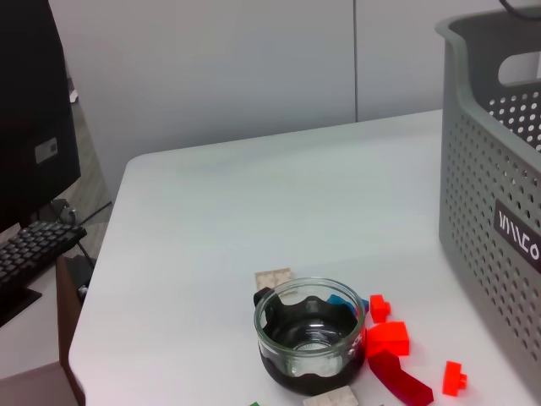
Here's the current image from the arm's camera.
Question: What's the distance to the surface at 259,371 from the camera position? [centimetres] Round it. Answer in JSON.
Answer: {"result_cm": 37}

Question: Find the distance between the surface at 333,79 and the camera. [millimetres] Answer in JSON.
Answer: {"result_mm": 741}

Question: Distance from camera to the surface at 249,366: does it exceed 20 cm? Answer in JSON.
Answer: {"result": true}

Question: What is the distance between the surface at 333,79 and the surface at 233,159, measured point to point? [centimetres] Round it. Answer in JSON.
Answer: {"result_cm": 19}

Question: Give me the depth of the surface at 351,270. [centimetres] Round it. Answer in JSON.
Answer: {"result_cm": 46}

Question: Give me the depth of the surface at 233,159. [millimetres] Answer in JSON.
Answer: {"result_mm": 688}

